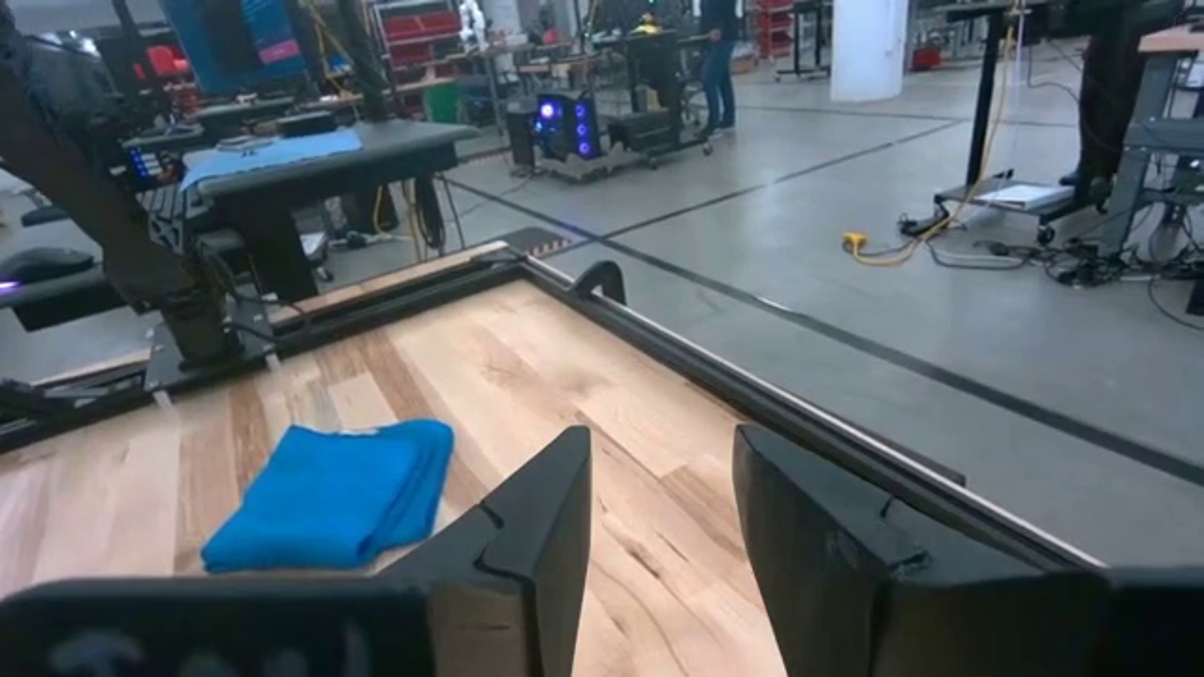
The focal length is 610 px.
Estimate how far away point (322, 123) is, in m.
1.358
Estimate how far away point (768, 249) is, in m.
3.241
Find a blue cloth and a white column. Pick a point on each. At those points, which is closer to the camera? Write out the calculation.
Blue cloth: at (324, 147), depth ≈ 107.9 cm
White column: at (858, 59), depth ≈ 559.2 cm
Compare the depths: 107.9 < 559.2
Closer to the camera: blue cloth
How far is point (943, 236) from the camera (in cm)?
312.7
